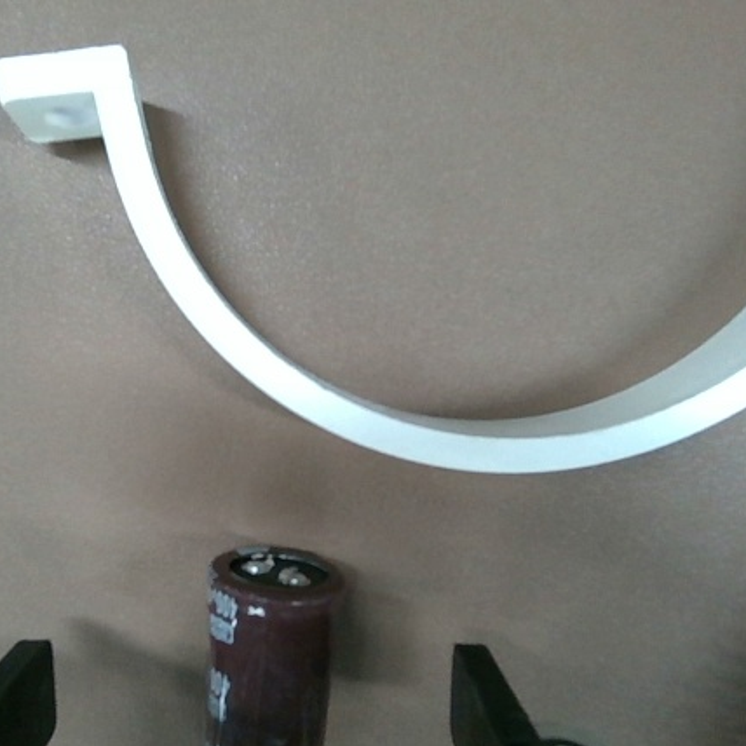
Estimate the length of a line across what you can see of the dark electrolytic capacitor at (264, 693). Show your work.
Actual size ≈ 2.4 cm
Edge pixels: (210, 689), (326, 699)
Size in pixels = √((326 − 210)² + (699 − 689)²) = 116 px
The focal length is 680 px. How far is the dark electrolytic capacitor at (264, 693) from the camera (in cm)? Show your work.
Depth = focal length × actual size ÷ size in pixels = 680 × 2.4 ÷ 116 = 14.1 cm
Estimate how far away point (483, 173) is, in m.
0.145
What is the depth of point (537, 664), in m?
0.159
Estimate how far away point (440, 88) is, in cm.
14.3
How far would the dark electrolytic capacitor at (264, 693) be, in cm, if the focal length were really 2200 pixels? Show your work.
Depth = focal length × actual size ÷ size in pixels = 2200 × 2.4 ÷ 116 = 45.5 cm
